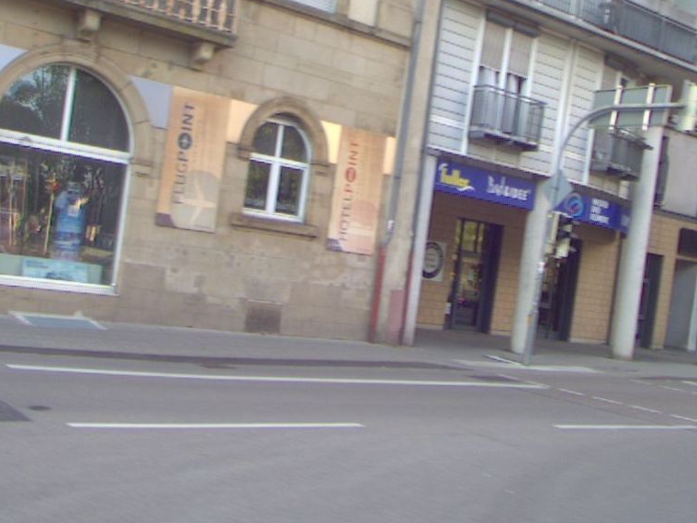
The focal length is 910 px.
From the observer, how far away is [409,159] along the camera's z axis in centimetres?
1782

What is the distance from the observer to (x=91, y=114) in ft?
63.3

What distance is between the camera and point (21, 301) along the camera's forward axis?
44.3 feet

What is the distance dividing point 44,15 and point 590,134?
13.0 m

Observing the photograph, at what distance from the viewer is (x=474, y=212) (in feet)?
80.8

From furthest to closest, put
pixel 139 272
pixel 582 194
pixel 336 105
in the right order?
pixel 582 194
pixel 336 105
pixel 139 272

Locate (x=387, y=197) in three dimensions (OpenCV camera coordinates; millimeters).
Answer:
(726, -1188, 17502)

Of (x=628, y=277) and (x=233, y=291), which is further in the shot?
(x=628, y=277)

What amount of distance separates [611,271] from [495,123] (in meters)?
10.8

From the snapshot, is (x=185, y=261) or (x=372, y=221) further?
(x=372, y=221)

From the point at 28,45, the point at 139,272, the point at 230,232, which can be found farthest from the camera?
the point at 230,232

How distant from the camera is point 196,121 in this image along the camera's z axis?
49.1ft

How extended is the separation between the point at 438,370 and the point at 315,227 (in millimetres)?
3347

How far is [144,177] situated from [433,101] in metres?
6.54

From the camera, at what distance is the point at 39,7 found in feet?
43.6

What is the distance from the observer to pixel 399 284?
17.9 m

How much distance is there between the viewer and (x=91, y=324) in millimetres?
13711

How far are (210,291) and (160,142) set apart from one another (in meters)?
2.60

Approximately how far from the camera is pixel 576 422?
11327 mm

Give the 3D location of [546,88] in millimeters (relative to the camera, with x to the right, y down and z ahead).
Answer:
(4377, -3692, 20320)

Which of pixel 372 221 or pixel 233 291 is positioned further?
pixel 372 221

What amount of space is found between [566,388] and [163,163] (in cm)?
753

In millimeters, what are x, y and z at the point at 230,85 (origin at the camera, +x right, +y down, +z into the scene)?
(-2007, -2869, 15316)
